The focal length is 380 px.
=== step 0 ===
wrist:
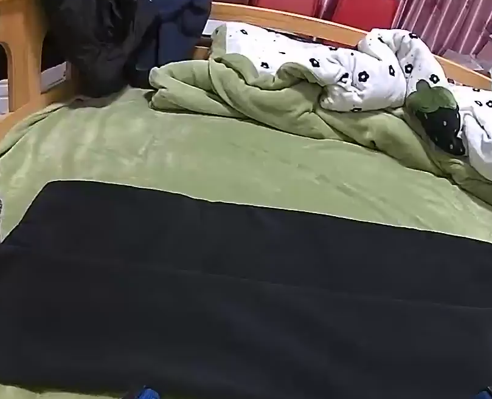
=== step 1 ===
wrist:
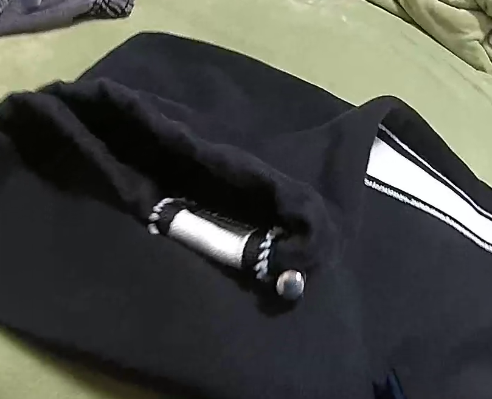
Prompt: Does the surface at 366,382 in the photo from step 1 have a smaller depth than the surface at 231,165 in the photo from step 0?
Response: Yes.

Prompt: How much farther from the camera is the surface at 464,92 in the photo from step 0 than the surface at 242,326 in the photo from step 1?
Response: 760 millimeters.

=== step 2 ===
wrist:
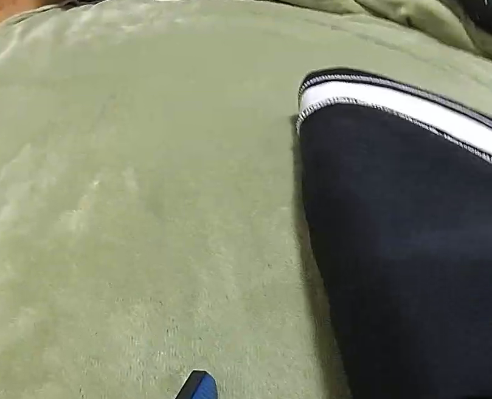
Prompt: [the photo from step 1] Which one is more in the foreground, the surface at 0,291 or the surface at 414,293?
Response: The surface at 0,291.

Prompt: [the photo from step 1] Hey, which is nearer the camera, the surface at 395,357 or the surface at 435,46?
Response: The surface at 395,357.

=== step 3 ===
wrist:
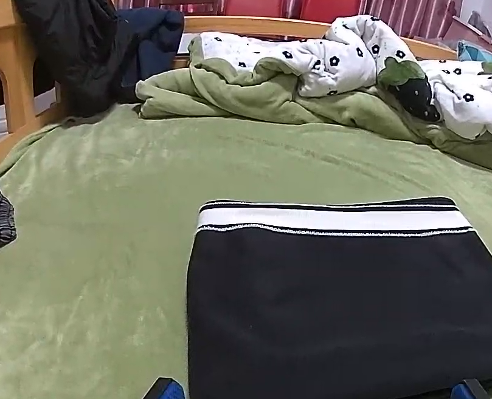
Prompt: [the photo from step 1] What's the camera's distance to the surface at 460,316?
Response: About 153 millimeters.

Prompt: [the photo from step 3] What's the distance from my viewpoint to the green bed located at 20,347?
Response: About 301 millimeters.

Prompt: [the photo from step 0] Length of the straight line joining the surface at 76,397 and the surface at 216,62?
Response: About 794 millimeters.

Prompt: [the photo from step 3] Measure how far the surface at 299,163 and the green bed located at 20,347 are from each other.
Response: About 551 millimeters.

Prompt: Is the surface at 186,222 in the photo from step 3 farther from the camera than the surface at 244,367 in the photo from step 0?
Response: Yes.

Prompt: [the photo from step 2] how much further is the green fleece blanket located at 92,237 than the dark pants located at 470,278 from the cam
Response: About 60 millimeters.

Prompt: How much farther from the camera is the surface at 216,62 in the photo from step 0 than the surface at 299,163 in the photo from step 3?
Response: 187 millimeters.

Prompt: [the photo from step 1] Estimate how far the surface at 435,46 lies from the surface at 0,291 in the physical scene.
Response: About 750 millimeters.

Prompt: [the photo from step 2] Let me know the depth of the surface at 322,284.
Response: About 149 millimeters.

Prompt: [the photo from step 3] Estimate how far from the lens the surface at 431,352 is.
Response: About 260 millimeters.

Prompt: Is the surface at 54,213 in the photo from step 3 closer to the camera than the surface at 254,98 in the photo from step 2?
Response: No.

